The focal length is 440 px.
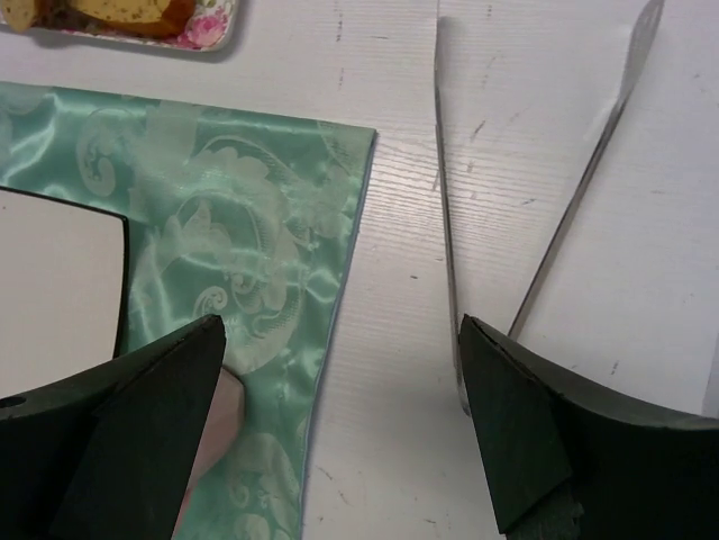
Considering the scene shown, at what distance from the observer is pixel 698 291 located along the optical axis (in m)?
0.268

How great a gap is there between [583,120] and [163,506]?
0.305 meters

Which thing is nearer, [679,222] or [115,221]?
[679,222]

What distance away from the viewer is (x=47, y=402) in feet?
0.249

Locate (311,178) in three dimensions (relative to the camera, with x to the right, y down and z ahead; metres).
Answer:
(-0.035, -0.071, 0.320)

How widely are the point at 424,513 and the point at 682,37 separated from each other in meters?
0.353

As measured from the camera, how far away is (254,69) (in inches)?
13.20

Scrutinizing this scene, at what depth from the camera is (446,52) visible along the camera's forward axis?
0.302 metres

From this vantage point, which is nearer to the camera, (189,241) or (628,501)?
(628,501)

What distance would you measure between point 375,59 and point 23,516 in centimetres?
31.9

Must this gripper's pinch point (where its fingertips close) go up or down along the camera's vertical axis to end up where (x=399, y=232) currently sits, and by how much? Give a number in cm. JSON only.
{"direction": "up", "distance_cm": 4.8}

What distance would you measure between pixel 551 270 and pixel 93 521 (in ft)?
0.905

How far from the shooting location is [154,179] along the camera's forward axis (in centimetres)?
35.1

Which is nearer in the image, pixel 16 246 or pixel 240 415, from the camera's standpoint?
pixel 240 415

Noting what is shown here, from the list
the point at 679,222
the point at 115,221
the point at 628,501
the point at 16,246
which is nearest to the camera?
the point at 628,501

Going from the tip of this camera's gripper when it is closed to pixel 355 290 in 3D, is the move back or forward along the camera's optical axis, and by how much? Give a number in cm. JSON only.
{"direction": "forward", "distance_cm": 16.8}

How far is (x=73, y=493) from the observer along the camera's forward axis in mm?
73

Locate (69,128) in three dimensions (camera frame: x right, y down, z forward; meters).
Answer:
(-0.247, -0.126, 0.369)

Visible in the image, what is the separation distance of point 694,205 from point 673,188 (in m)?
0.016

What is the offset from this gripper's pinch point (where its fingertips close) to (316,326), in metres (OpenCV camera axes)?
(-0.025, 0.020, 0.171)

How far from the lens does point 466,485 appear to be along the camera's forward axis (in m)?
0.302

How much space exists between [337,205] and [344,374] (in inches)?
4.80

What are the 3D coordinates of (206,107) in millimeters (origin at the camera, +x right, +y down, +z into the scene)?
(-119, -131, 338)

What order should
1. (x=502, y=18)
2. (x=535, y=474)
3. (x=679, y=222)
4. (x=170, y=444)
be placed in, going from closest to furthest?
1. (x=535, y=474)
2. (x=170, y=444)
3. (x=679, y=222)
4. (x=502, y=18)

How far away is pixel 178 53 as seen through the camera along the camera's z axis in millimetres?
351

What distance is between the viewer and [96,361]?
0.358 metres

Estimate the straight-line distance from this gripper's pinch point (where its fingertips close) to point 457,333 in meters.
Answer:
0.171
